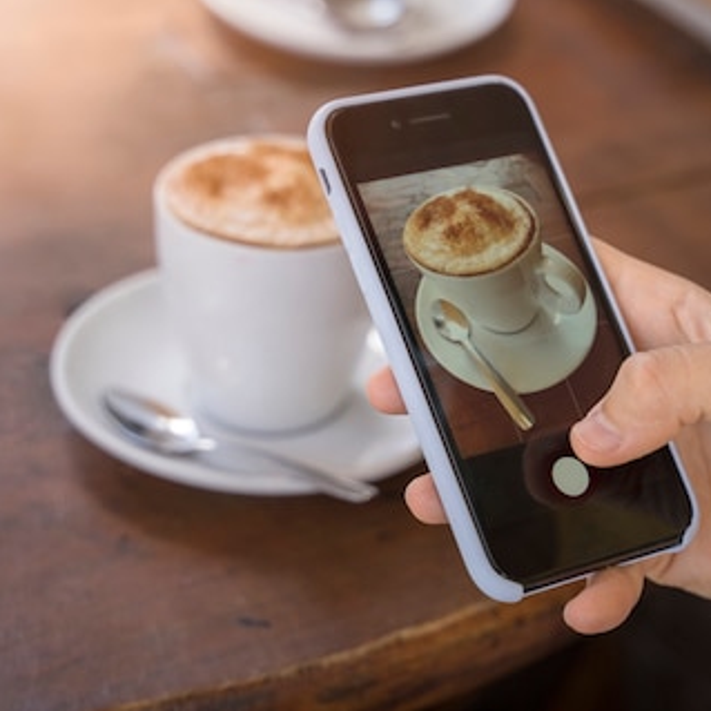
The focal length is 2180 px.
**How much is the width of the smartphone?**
0.066 metres

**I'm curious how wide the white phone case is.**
0.064 metres

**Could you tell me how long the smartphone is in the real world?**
0.149 metres

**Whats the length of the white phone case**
0.145 metres

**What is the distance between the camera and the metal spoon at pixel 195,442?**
0.669 metres

